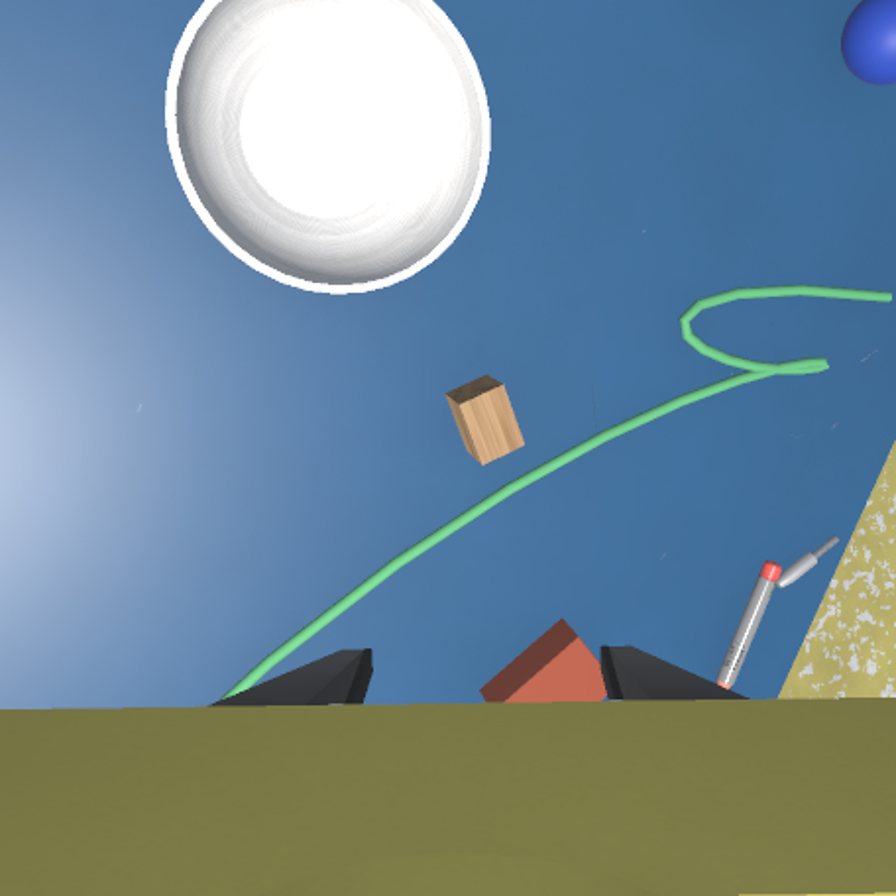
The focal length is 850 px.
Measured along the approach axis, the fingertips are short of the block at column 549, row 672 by 22.3cm.
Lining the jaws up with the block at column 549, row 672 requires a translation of 2.5cm right and 11.2cm down.
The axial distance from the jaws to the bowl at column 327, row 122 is 18.1cm.
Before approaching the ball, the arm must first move 16.6cm right and 17.0cm up.
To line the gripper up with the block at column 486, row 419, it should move 0.4cm left and 1.2cm up.
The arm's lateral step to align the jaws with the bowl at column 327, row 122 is 6.2cm left.
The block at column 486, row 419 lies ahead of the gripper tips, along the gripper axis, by 19.8cm.
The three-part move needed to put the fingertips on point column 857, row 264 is 18.1cm right, 7.6cm up and 28.3cm forward.
